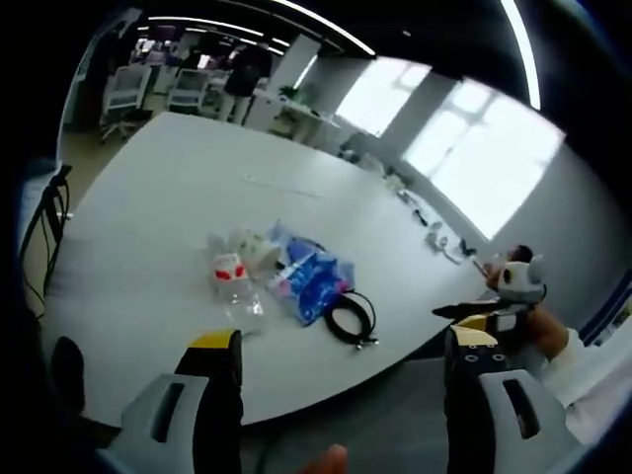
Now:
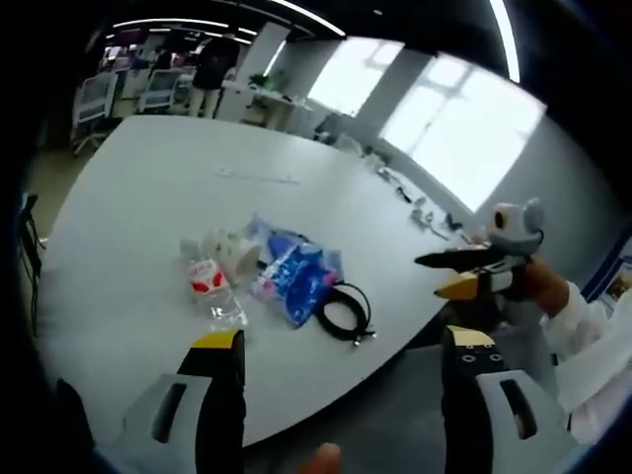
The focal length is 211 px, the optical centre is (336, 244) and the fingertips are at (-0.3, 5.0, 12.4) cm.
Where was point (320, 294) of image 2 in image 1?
[330, 299]
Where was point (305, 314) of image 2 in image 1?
[314, 315]
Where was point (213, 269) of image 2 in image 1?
[237, 262]
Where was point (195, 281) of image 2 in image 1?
[218, 270]
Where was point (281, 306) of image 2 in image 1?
[294, 304]
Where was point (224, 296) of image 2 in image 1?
[244, 287]
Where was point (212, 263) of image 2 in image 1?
[236, 257]
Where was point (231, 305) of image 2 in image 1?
[249, 296]
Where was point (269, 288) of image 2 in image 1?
[284, 287]
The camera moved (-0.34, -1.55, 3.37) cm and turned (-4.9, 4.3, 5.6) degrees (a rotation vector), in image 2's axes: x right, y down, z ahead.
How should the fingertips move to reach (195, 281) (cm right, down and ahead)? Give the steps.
Match in image 1: (218, 270)
Lens distortion: too large to triangulate
Estimated depth: about 22.3 cm
Right of the camera: about -18.3 cm
Down from the camera: about 4.9 cm
Offset = (right, down, depth) - fingertips = (-18.3, 4.9, 22.3) - (-0.3, 5.0, 12.4) = (-18.0, -0.1, 9.9) cm
Would the fingertips close on that exact spot? no
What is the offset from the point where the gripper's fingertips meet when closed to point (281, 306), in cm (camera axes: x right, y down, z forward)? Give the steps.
Match in image 1: (294, 304)
Lens distortion: small
Corrected for the turn = (294, 304) rotated by (4.9, -4.3, -5.6) degrees = (284, 290)
Parallax in y = 290 - 306 = -16 px
Pixels from centre = 290 - 244 = 46 px
Depth = (focal length * move down - pixels from centre * move ahead) / parallax = (211 * (-1.55) - 46 * 3.37) / (-16) = (-327.05 - 155.02) / (-16) = -482.07 / (-16) = 30.1 cm
Right of the camera: about -8.4 cm
Down from the camera: about 9.5 cm
Offset = (right, down, depth) - fingertips = (-8.4, 9.5, 30.1) - (-0.3, 5.0, 12.4) = (-8.1, 4.5, 17.7) cm
Would the fingertips close on that exact spot? no
